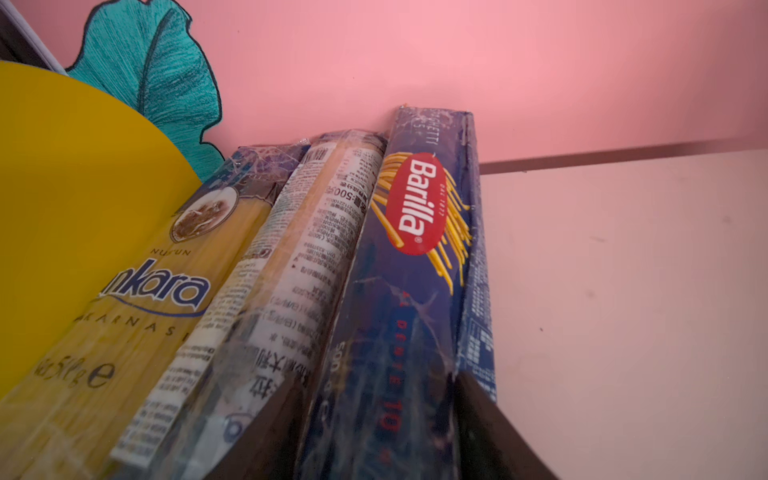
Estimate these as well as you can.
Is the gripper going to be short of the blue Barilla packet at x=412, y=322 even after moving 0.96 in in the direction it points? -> no
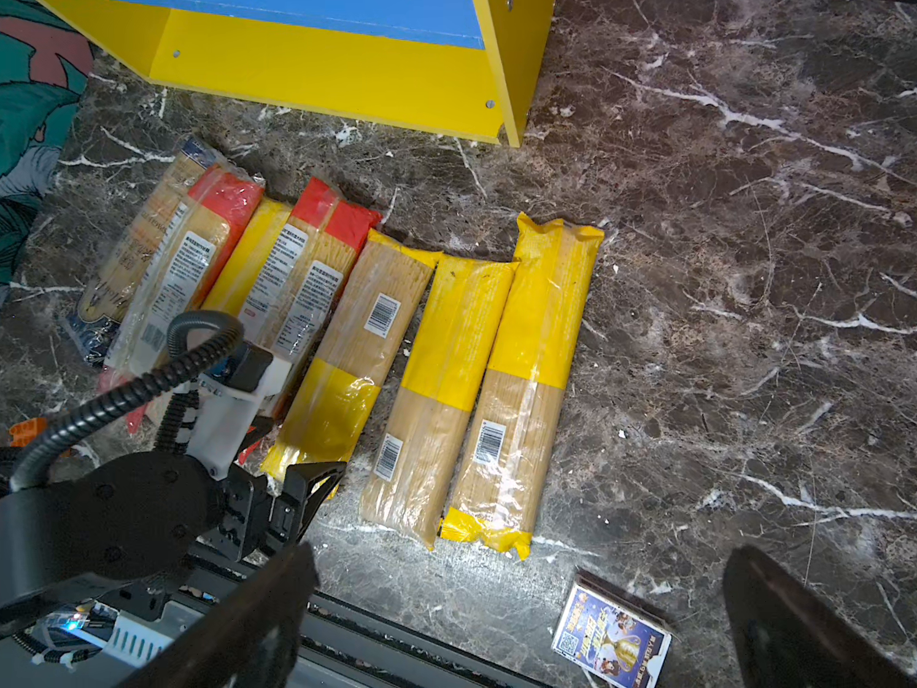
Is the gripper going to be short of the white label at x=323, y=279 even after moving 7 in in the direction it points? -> yes
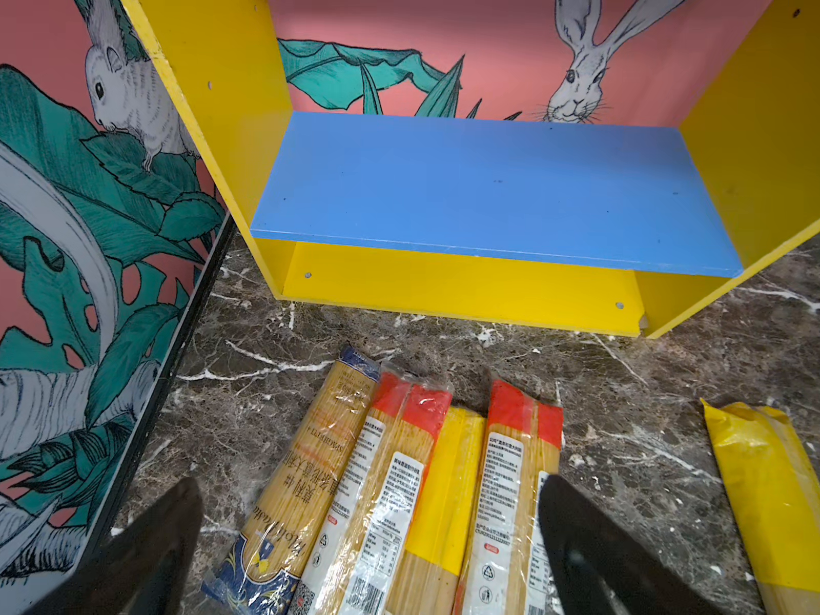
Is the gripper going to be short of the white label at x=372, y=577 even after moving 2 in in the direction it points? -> yes
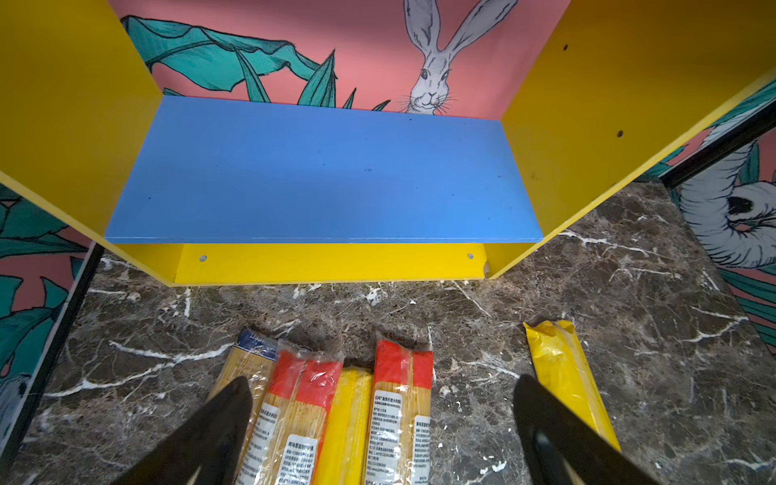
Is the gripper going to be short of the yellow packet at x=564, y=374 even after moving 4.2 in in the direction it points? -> yes
